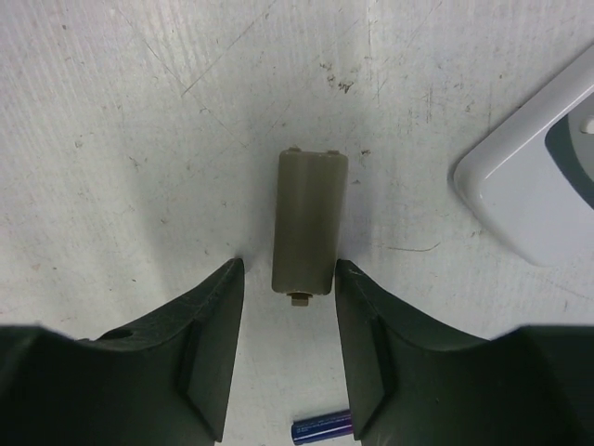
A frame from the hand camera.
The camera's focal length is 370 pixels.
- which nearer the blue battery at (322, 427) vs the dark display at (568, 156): dark display
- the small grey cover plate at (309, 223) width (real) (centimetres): 2.3
